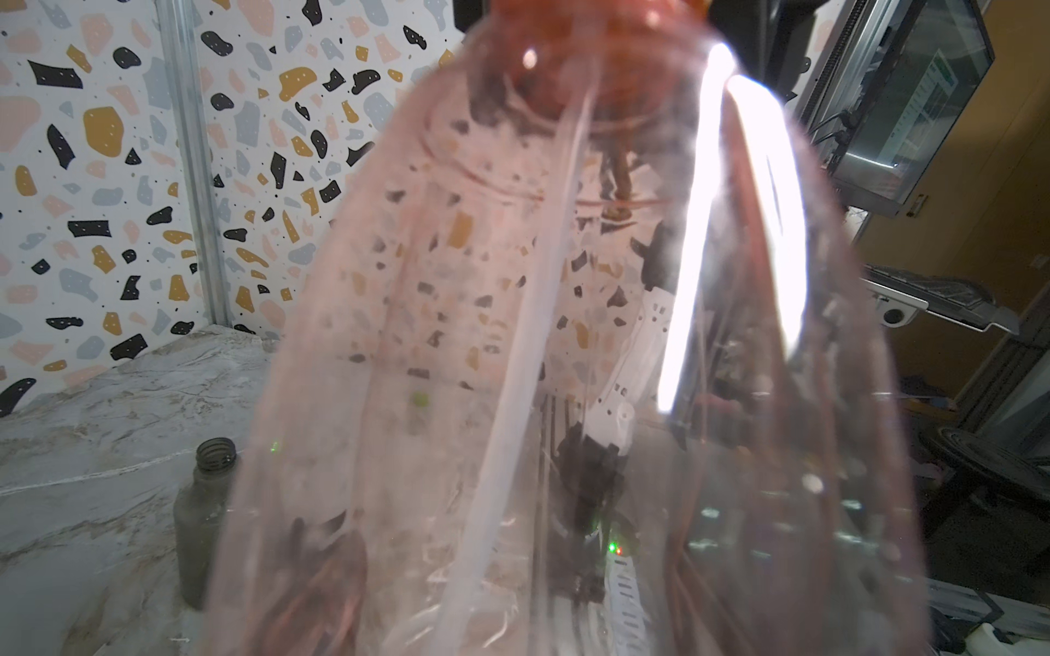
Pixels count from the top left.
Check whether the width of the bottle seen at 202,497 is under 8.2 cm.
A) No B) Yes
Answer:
B
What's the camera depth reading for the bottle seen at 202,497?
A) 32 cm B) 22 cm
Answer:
A
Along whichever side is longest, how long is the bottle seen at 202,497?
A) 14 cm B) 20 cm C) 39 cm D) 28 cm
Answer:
A
